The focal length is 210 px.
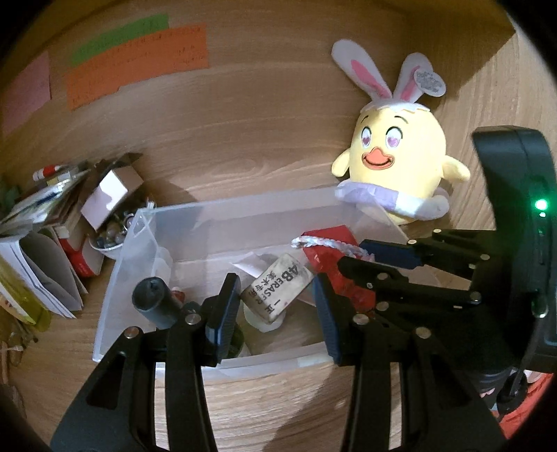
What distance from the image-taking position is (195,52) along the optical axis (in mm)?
178

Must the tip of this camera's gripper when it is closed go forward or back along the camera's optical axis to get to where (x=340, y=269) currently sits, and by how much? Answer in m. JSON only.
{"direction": "forward", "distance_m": 0.030}

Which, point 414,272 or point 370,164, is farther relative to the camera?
point 370,164

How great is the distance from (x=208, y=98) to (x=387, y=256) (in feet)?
0.860

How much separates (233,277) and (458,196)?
1.076 feet

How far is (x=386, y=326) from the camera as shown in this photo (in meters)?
0.080

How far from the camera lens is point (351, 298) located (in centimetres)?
18.0

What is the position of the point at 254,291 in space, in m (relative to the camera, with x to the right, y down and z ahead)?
(-0.013, 0.037, 0.113)

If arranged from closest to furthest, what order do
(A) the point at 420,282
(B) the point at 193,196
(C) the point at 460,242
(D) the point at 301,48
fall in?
(C) the point at 460,242 → (A) the point at 420,282 → (D) the point at 301,48 → (B) the point at 193,196

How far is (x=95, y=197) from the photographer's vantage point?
17.5cm

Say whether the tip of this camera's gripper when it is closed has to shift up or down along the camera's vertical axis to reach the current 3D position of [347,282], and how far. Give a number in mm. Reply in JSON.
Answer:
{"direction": "down", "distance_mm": 20}

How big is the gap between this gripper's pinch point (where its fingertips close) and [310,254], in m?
0.101

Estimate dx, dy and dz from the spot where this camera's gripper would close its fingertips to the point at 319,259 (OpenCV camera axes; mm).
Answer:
(42, 0, 80)

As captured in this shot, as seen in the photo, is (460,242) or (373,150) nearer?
(460,242)

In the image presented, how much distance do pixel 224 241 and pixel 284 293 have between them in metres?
0.149

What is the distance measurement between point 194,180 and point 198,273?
13.5 centimetres

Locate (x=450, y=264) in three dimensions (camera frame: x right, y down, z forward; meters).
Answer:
(0.120, 0.028, 0.111)

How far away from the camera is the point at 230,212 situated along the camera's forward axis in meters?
0.217

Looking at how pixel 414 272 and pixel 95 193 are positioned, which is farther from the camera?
pixel 95 193

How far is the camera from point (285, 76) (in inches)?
9.19

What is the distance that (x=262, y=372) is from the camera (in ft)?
0.475

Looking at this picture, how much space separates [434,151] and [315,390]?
0.281m

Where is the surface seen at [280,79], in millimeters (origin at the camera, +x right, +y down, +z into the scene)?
(3, -191, 235)

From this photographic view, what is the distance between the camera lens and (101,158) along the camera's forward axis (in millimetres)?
209

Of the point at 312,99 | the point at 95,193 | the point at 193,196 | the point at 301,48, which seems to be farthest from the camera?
the point at 193,196

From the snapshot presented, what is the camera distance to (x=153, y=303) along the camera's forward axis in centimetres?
10.0

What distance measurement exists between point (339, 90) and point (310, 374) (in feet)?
1.161
